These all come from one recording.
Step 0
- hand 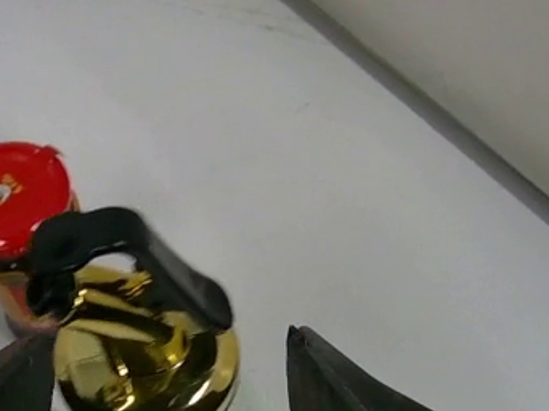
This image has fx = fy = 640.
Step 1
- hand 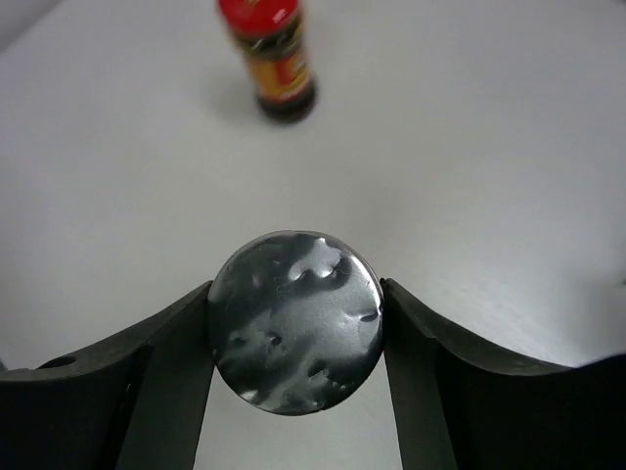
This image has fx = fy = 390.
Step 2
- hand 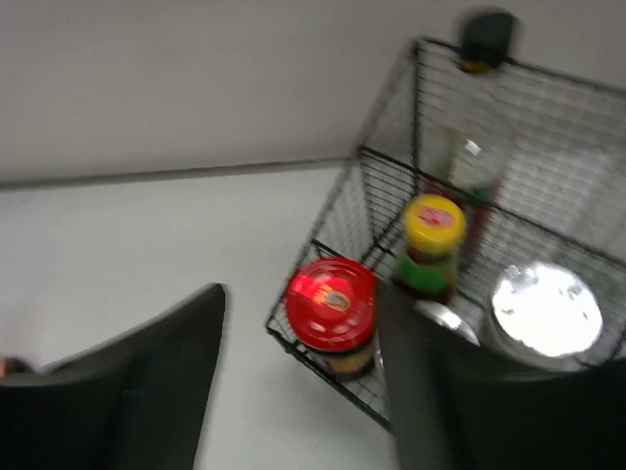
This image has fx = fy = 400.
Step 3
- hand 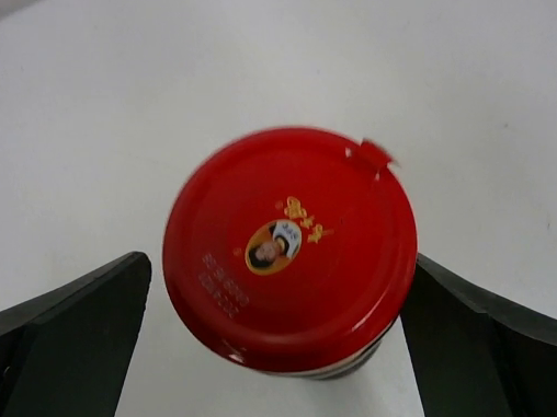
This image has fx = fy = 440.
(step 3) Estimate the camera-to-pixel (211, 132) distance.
0.286m
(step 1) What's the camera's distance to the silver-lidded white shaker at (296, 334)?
0.116m
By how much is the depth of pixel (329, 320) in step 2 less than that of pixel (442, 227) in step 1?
0.109m
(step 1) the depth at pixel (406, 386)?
0.106m
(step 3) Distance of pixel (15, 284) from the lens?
0.267m
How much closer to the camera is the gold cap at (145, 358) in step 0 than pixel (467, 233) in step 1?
0.262m
